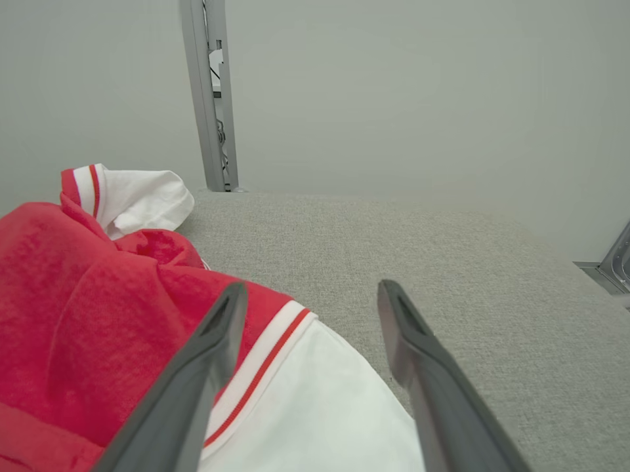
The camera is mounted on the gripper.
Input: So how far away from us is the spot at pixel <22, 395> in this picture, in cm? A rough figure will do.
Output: Maybe 13 centimeters.
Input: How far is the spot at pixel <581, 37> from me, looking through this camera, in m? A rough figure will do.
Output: Roughly 0.59 meters.
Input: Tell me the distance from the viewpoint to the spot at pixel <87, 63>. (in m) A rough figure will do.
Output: 0.55 meters, roughly.
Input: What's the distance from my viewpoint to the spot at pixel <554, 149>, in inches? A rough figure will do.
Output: About 27 inches from the camera.
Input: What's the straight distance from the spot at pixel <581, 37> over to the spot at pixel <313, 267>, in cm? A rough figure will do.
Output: 69 centimeters or so.
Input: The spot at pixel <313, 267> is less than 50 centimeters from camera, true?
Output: Yes.
